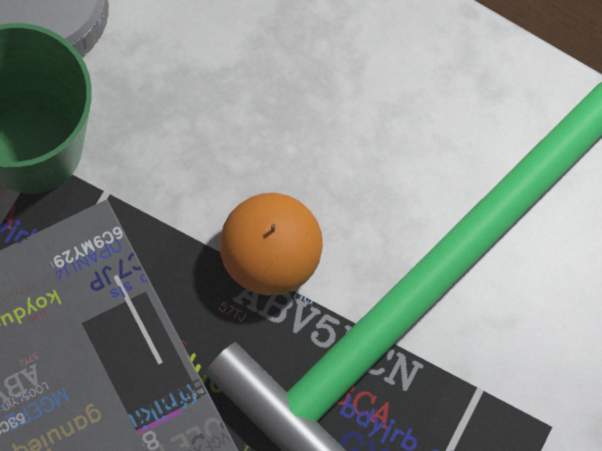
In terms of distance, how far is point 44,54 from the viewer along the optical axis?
0.916 metres

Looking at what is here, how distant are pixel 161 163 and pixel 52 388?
0.162 m

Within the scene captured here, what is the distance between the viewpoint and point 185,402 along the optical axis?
0.900m

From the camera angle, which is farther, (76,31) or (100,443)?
(76,31)

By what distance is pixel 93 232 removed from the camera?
92.7 cm

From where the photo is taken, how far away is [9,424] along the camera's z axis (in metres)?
0.892

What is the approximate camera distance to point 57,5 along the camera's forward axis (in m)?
0.959

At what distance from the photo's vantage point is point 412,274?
0.933 meters

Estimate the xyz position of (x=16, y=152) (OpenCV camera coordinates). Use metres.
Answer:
(-0.178, -0.046, 0.962)

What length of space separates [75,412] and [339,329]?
168 millimetres

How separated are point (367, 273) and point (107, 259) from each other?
16.1 centimetres

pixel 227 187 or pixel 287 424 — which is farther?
pixel 227 187

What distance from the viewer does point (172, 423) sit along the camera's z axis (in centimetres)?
89.6

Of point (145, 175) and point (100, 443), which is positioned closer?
point (100, 443)

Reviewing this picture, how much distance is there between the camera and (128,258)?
92.4cm

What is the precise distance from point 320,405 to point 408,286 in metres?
0.090

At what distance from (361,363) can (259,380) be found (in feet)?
0.203

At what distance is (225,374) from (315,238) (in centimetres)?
9.7

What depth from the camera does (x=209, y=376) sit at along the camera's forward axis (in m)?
0.915

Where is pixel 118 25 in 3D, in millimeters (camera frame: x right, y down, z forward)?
(-118, -129, 995)

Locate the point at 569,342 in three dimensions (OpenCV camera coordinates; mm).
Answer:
(165, 72, 948)
